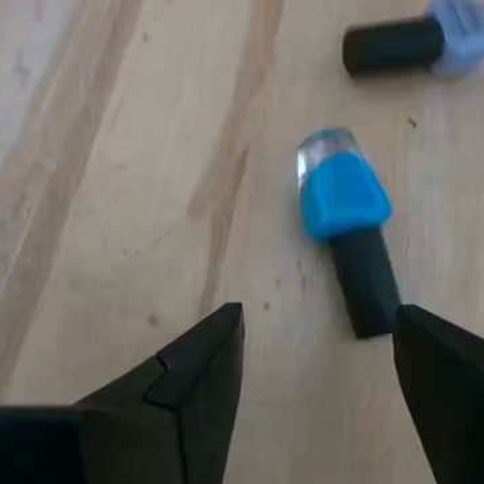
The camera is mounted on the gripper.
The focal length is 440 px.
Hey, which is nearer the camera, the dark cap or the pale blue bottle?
The nearer one is the dark cap.
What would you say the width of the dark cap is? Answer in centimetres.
Somewhere near 1.5 cm.
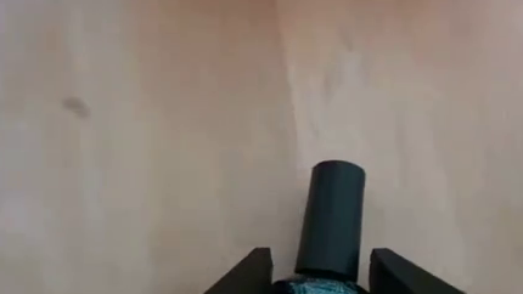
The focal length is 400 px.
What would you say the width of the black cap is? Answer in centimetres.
Somewhere near 1.4 cm.
